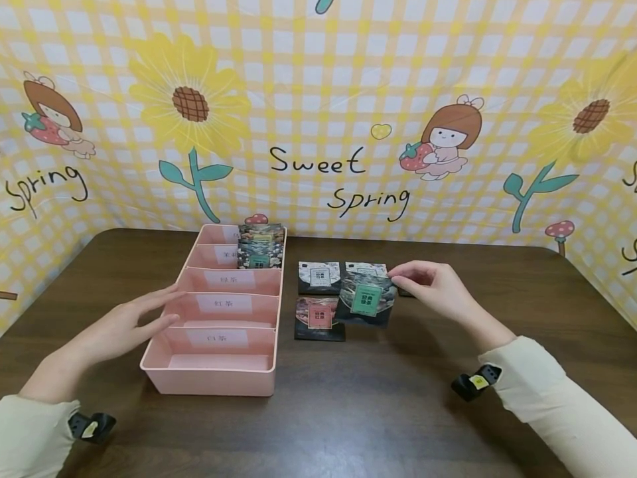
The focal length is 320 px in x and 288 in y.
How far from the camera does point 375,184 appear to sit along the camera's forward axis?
1.934 feet

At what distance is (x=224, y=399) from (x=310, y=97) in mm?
466

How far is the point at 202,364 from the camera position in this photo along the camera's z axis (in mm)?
447

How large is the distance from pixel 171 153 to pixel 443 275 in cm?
48.5

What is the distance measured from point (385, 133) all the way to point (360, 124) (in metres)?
0.04

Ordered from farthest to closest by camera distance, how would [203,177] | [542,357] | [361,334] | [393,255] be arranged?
[393,255], [203,177], [361,334], [542,357]

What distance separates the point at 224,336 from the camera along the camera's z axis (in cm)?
43.1

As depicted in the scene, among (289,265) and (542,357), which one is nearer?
(542,357)

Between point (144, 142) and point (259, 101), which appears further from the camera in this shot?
point (144, 142)

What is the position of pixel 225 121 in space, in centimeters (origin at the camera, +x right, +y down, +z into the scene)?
(-14.3, -20.2, 49.3)

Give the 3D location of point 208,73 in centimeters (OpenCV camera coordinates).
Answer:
(-15.1, -25.3, 43.8)

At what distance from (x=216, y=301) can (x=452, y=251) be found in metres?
0.53

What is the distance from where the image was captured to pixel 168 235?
705 mm

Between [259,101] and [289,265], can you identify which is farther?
[289,265]

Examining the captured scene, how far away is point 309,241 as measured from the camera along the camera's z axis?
72.6 cm

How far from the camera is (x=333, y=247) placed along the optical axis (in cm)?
69.5

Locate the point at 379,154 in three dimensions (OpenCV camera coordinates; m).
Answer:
(0.100, -0.154, 0.539)

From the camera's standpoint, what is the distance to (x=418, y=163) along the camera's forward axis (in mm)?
572

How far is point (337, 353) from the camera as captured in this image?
48.0cm

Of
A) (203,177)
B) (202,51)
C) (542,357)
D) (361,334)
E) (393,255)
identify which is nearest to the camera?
(542,357)

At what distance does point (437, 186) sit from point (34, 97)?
681 mm

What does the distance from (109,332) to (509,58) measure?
0.63 m

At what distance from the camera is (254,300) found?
1.552 ft
